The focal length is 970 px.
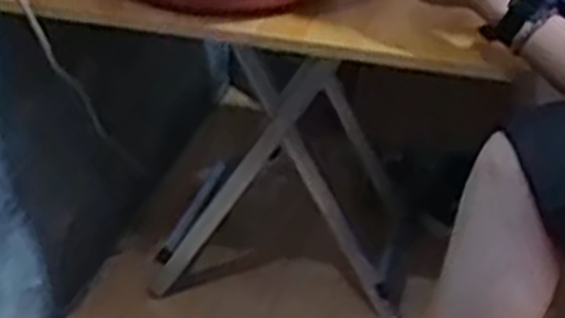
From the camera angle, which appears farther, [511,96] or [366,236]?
[366,236]

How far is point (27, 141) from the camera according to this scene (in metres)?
1.179

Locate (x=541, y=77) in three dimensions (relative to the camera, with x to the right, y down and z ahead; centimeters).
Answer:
(25.2, -8.0, 93.1)

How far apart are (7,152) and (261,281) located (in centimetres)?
44.2

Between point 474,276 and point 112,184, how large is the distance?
1.832 ft

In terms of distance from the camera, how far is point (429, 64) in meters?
1.016

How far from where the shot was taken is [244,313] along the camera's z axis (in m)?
1.420

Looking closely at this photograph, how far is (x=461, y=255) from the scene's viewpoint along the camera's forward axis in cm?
95.2

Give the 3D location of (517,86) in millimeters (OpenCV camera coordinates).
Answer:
(238, -73, 968)

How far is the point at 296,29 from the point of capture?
1.037 m

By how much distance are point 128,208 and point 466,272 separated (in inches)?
24.37

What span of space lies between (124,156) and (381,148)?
410 mm

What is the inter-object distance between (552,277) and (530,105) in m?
0.178

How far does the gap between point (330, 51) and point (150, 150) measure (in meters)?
0.548

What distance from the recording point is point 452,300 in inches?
38.62

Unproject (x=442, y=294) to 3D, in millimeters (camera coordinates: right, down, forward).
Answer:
(164, 138, 984)

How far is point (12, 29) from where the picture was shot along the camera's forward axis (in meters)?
1.099

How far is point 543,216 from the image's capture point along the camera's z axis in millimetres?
885

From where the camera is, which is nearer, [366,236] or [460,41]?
[460,41]

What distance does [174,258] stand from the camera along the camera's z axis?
136.9 centimetres
